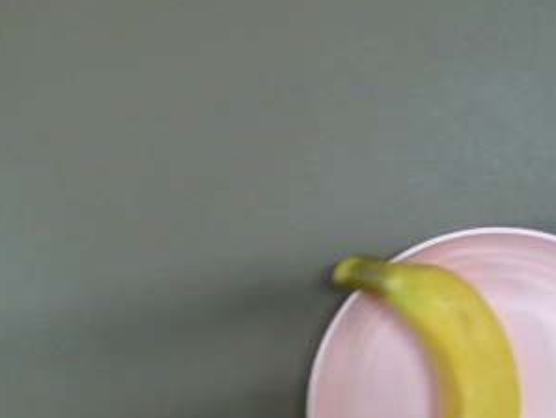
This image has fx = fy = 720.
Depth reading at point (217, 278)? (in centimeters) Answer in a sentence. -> Relative to the camera, point (217, 278) sits at a depth of 41.2 cm.
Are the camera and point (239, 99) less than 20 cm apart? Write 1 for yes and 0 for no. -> 0
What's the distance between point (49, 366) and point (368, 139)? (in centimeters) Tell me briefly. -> From point (49, 366) to point (368, 139) it is 22.7 cm.
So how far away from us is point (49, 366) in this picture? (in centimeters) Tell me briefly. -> The image puts point (49, 366) at a depth of 43.0 cm.
